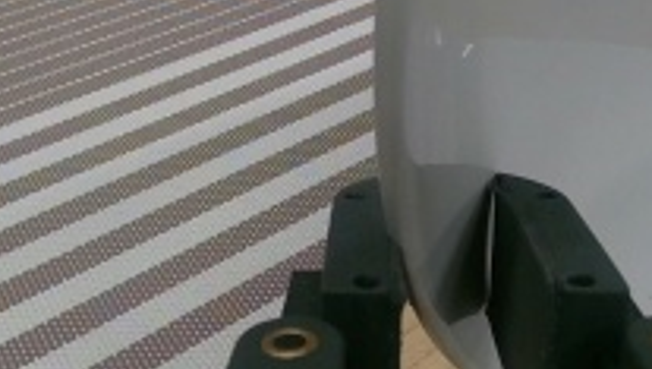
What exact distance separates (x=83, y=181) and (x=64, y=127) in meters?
0.035

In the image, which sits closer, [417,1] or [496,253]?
[417,1]

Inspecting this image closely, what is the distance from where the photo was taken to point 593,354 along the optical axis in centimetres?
7.3

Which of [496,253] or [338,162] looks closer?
[496,253]

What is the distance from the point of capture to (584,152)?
0.433ft

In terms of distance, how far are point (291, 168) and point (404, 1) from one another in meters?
0.170

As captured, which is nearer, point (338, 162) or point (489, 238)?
point (489, 238)

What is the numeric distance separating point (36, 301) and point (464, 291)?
0.153m

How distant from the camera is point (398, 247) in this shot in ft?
0.287

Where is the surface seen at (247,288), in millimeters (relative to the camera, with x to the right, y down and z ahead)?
(-23, 31, 205)

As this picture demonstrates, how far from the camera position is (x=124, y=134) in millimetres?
264

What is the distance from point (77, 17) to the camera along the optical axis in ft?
1.090

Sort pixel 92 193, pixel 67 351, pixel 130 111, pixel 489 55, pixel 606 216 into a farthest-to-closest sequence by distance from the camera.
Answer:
1. pixel 130 111
2. pixel 92 193
3. pixel 67 351
4. pixel 606 216
5. pixel 489 55

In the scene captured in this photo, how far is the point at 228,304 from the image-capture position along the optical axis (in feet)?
0.663

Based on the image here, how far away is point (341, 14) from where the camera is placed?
0.320 meters

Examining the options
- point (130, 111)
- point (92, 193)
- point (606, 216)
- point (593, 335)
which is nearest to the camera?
point (593, 335)

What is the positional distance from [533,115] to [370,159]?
13.4cm

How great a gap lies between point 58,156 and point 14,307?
0.226 ft

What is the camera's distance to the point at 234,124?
0.868 feet

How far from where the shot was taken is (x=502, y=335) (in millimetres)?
93

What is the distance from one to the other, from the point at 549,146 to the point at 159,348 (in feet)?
0.405

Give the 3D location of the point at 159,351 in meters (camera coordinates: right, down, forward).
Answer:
(-0.046, 0.046, 0.192)

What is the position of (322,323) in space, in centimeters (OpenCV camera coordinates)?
(0.0, 1.5, 7.4)
